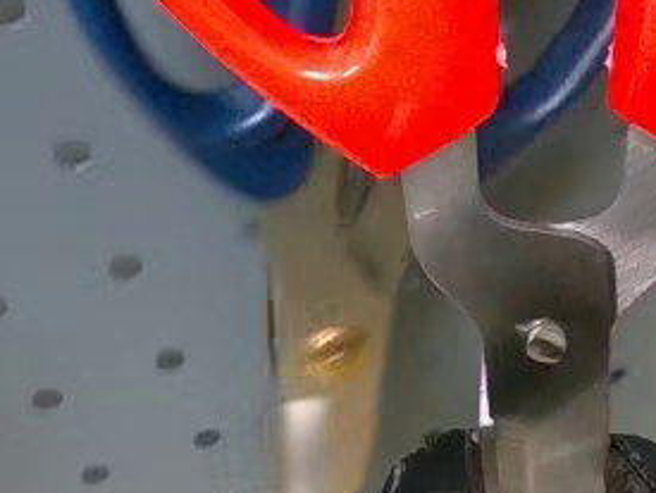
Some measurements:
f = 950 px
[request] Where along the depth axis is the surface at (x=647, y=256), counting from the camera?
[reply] The surface at (x=647, y=256) has a depth from the camera of 3.6 inches.
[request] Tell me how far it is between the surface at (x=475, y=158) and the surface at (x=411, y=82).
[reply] The distance separating the surface at (x=475, y=158) and the surface at (x=411, y=82) is roughly 0.4 inches.
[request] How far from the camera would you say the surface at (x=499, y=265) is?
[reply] Measured from the camera, the surface at (x=499, y=265) is 3.7 inches away.
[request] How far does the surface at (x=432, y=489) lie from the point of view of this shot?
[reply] The distance from the camera to the surface at (x=432, y=489) is 3.1 inches.
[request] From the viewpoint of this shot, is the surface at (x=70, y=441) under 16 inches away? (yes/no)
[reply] yes
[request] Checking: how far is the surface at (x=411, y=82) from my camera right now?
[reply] The camera is separated from the surface at (x=411, y=82) by 3.2 inches.
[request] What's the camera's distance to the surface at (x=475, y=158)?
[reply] Relative to the camera, the surface at (x=475, y=158) sits at a depth of 3.5 inches.
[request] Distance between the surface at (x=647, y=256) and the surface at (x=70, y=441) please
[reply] The surface at (x=647, y=256) and the surface at (x=70, y=441) are 5.9 inches apart.
